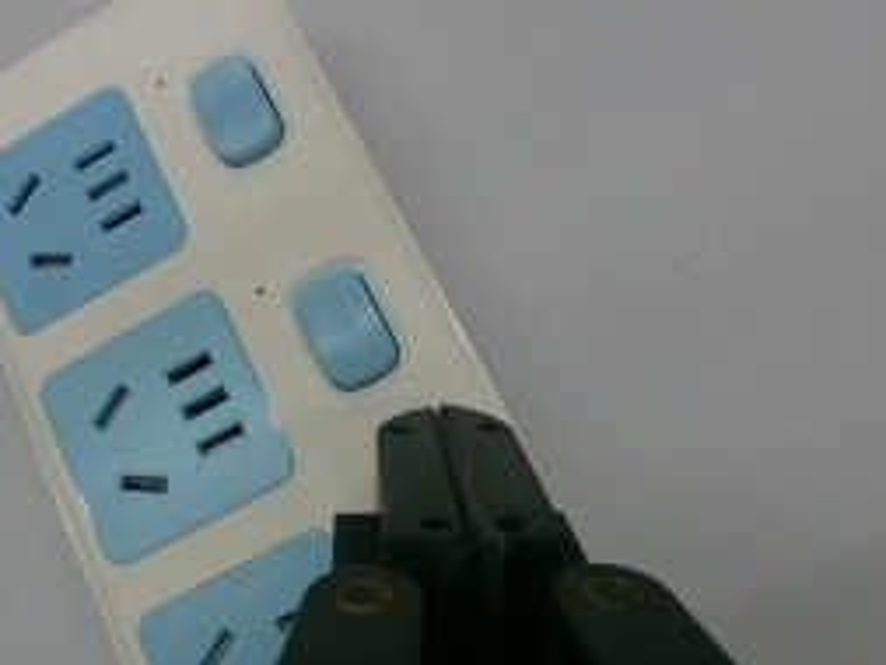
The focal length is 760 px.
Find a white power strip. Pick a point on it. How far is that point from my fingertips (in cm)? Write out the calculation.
Where the fingertips would meet: pixel (443, 471), depth ~ 11.4 cm
White power strip: pixel (162, 330), depth ~ 12.1 cm
Ahead = object depth - fingertip depth = 12.1 - 11.4 = 0.7 cm
Right of the fingertips ~ -4.4 cm
Down from the fingertips ~ -2.2 cm
Distance = sqrt(ahead**2 + right**2 + down**2) = sqrt(0.7**2 + (-4.4)**2 + (-2.2)**2) = 5.0 cm
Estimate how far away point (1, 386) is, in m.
0.158
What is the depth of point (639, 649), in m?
0.063
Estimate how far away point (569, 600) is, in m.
0.070
